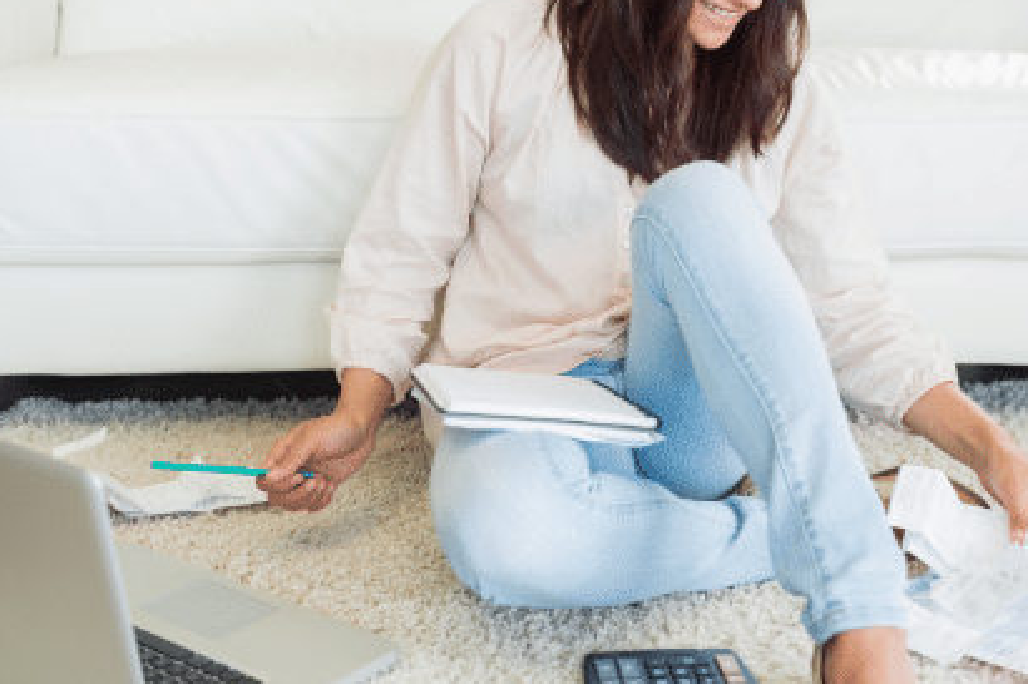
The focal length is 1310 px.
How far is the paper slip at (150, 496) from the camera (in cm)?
134.2
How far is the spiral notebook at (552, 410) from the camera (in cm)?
99.0
